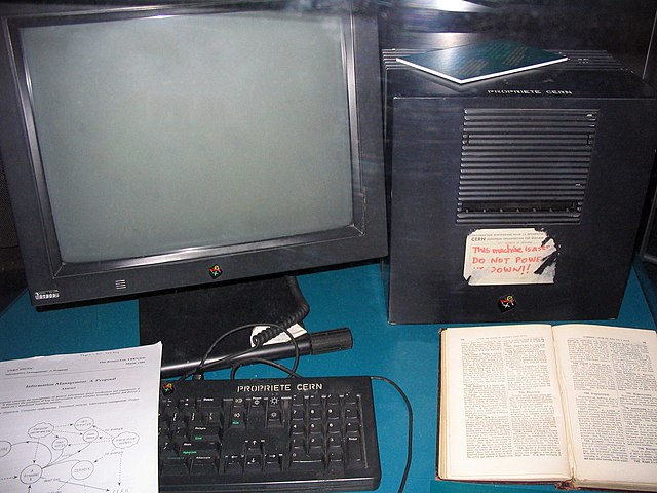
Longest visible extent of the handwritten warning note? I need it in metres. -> 0.11
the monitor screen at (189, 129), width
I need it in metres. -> 0.34
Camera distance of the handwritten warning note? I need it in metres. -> 1.27
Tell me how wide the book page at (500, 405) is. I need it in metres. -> 0.13
